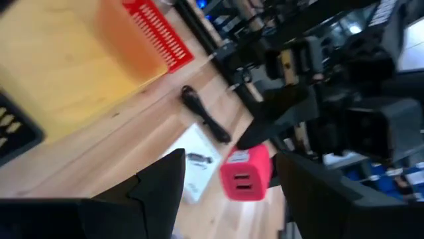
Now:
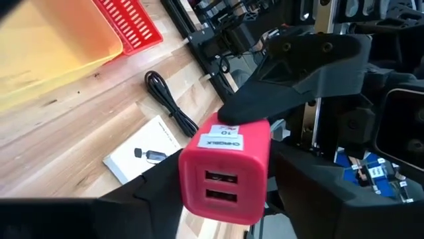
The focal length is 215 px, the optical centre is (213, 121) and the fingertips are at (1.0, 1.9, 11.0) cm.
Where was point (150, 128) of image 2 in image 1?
[189, 134]
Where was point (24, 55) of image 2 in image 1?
[94, 81]
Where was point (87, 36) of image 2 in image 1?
[138, 61]
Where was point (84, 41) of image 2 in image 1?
[135, 66]
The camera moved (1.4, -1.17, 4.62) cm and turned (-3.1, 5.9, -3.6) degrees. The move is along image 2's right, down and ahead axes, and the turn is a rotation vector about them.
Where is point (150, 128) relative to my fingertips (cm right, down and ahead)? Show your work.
Same point in image 1: (189, 134)
Lens distortion: small
Corrected for the turn = (189, 134) rotated by (3.1, -5.9, 3.6) degrees = (166, 120)
Parallax in x = 166 - 150 = 16 px
Pixels from centre = 166 - 213 = -47 px
Depth = (focal length × move right - pixels from centre × move ahead) / parallax = (215 × 1.4 - (-47) × 4.62) / 16 = (301 - (-217.14)) / 16 = 518.14 / 16 = 32.4 cm
Right of the camera = (x - centre x) × depth / focal length = (150 - 213) × 32.4 / 215 = -9.5 cm
Down from the camera = (y - centre y) × depth / focal length = (128 - 121) × 32.4 / 215 = 1.1 cm
From the fingertips = (right, down, depth) - fingertips = (-9.5, 1.1, 32.4) - (1.0, 1.9, 11.0) = (-10.5, -0.8, 21.4) cm
Is that point where the fingertips would close? no
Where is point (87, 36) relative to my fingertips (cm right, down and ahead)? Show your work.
Same point in image 1: (138, 61)
Lens distortion: small
Corrected for the turn = (138, 61) rotated by (3.1, -5.9, 3.6) degrees = (115, 40)
Parallax in x = 115 - 87 = 28 px
Pixels from centre = 115 - 213 = -98 px
Depth = (focal length × move right - pixels from centre × move ahead) / parallax = (215 × 1.4 - (-98) × 4.62) / 28 = (301 - (-452.76)) / 28 = 753.76 / 28 = 26.9 cm
Right of the camera ≈ -15.9 cm
Down from the camera ≈ -10.8 cm
From the fingertips = (right, down, depth) - fingertips = (-15.9, -10.8, 26.9) - (1.0, 1.9, 11.0) = (-16.9, -12.7, 15.9) cm
Is that point where the fingertips would close? no
